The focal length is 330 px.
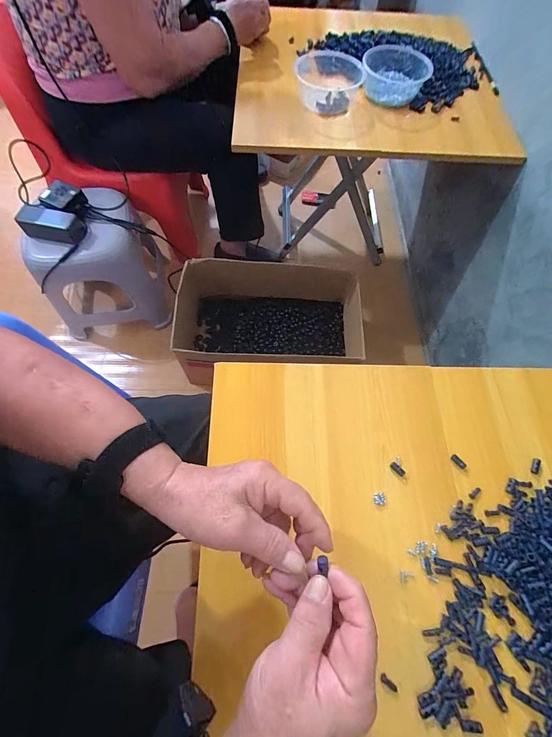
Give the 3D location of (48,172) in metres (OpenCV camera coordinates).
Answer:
(-0.646, -0.557, 0.924)

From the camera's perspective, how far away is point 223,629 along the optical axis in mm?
322

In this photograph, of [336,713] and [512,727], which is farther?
[512,727]

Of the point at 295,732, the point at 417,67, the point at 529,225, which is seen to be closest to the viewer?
the point at 295,732

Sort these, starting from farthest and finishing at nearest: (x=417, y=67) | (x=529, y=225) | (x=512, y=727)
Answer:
(x=417, y=67), (x=529, y=225), (x=512, y=727)

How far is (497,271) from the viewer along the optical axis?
74.9 cm

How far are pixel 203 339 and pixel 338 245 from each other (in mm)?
621

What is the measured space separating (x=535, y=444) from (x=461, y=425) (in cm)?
9.1

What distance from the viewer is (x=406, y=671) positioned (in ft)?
1.027

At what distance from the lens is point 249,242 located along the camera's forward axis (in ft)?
3.739

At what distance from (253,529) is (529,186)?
2.694 feet

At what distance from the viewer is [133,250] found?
2.903 feet

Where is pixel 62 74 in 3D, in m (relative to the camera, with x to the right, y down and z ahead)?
(-0.497, -0.685, 0.758)

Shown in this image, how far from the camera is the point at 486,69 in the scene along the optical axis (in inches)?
31.10

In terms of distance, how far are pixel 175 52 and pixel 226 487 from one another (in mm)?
973

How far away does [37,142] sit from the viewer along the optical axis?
34.95 inches

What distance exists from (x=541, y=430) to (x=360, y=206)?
0.862 metres

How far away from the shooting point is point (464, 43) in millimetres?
803

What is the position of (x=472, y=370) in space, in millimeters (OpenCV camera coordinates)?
(271, 3, 449)

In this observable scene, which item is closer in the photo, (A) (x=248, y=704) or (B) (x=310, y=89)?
(A) (x=248, y=704)

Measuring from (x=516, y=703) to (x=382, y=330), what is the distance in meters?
0.892

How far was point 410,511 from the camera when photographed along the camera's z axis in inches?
14.63

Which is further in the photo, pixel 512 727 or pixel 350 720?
pixel 512 727
